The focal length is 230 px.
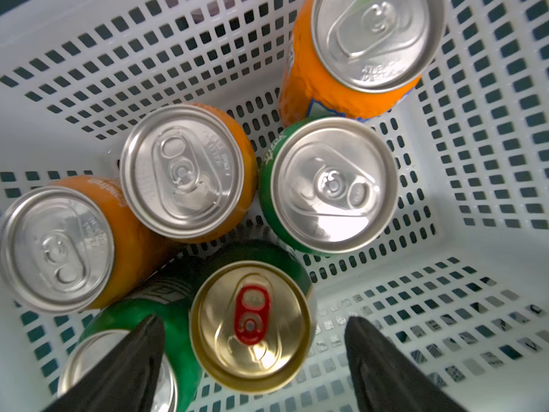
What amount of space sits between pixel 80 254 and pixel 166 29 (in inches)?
5.06

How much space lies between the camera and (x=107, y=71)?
0.14m

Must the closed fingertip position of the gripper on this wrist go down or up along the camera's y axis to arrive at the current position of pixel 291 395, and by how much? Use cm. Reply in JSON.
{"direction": "down", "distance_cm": 6.7}

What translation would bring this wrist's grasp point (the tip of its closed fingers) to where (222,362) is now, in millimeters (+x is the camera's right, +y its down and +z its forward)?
(-15, 18, 8)

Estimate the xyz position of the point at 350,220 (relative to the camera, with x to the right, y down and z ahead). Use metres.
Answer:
(0.032, 0.006, 0.103)

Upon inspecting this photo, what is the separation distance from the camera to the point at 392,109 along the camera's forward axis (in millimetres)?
212

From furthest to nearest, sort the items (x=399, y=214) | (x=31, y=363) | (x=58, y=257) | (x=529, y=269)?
1. (x=399, y=214)
2. (x=529, y=269)
3. (x=31, y=363)
4. (x=58, y=257)

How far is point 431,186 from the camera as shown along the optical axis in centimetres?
21.6

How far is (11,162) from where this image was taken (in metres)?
0.14

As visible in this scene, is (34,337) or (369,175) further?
(34,337)

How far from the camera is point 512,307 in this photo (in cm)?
15.8

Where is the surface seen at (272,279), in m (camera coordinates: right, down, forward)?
(-0.001, 0.030, 0.104)

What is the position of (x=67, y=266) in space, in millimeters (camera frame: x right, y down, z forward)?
(-93, 25, 96)

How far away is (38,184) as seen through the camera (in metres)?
0.15

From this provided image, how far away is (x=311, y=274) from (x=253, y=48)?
0.19m

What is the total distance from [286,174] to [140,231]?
0.08 metres

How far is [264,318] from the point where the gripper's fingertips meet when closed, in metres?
0.008

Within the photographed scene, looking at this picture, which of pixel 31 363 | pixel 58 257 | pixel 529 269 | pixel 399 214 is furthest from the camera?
pixel 399 214

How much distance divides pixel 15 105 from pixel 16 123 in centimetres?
1.3

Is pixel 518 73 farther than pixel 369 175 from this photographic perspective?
Yes

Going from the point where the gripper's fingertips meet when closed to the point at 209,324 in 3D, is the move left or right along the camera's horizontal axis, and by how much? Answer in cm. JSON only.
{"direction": "left", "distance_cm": 2.1}

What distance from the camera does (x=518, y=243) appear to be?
17.7cm

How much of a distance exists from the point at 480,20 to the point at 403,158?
0.10 meters

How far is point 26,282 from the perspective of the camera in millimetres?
97

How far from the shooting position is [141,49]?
0.14 metres

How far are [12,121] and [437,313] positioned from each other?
0.31m
